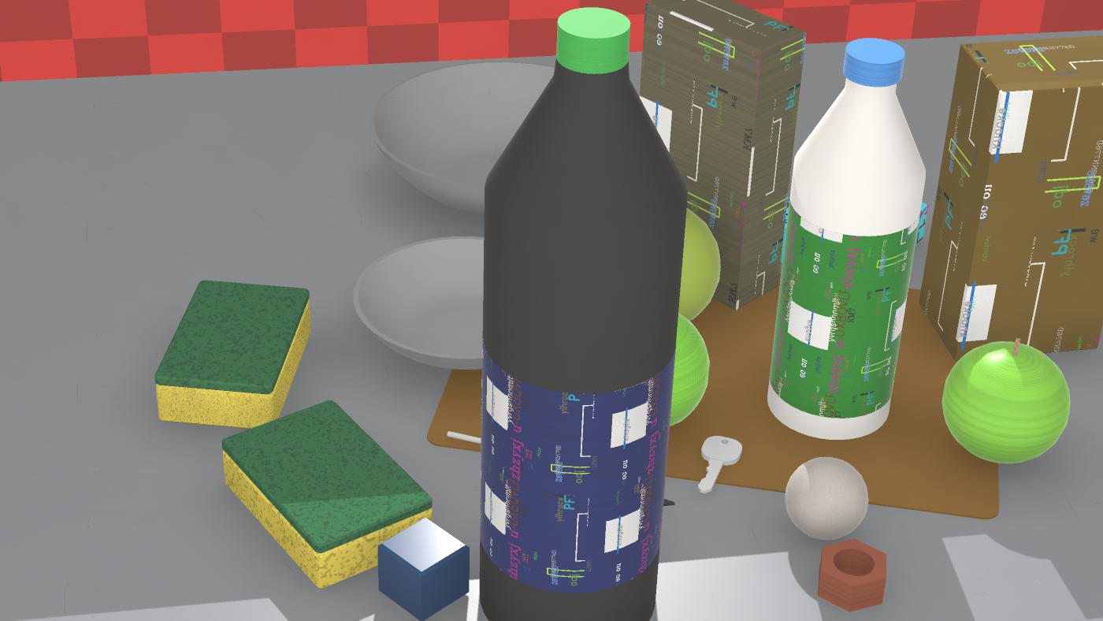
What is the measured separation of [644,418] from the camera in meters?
0.863

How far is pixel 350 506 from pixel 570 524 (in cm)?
14.0

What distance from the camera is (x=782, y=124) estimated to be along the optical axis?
1133 mm

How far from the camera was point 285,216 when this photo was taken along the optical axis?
126.3 cm

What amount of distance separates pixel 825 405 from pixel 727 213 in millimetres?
150

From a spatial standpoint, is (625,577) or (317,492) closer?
(625,577)

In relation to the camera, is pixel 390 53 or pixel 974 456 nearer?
pixel 974 456

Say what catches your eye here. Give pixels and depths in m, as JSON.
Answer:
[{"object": "block", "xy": [423, 569], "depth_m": 0.928}]

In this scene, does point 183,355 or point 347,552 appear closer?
point 347,552

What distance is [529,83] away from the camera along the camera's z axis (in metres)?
1.353

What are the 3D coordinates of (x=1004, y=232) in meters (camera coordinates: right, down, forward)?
(0.257, -0.045, 1.098)

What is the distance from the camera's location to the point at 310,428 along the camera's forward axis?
1.023 metres

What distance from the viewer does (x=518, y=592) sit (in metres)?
0.915

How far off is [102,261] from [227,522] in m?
0.275

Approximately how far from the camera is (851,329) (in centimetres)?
103.5

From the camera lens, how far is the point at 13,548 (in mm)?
980

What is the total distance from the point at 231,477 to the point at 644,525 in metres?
0.241

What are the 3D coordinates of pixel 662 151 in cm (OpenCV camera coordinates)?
(4.7, -6.7, 81.9)
